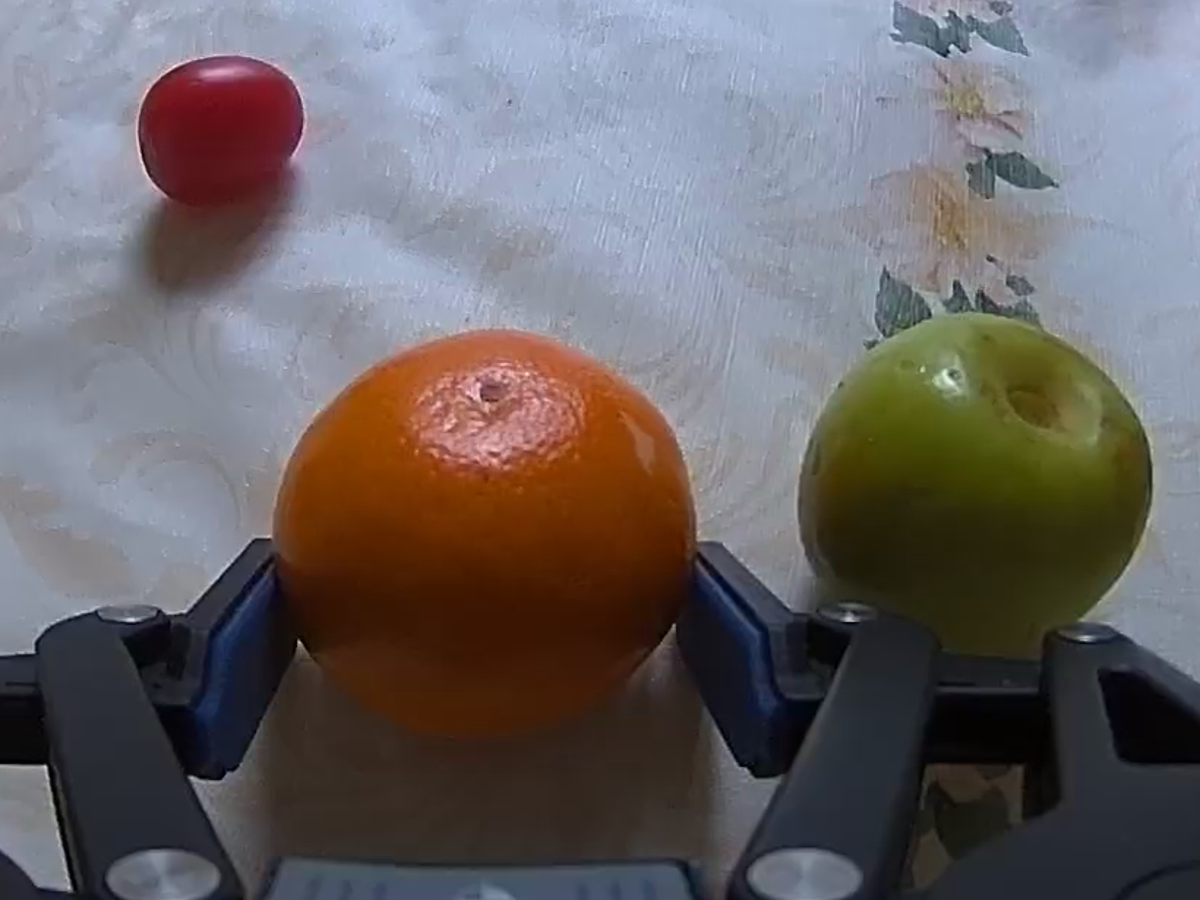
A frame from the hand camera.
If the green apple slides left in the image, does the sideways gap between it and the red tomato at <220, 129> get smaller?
yes
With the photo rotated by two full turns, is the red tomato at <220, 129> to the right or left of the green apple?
left
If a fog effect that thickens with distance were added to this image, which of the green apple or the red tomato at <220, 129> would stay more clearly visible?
the green apple
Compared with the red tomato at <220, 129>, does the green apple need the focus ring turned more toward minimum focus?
yes
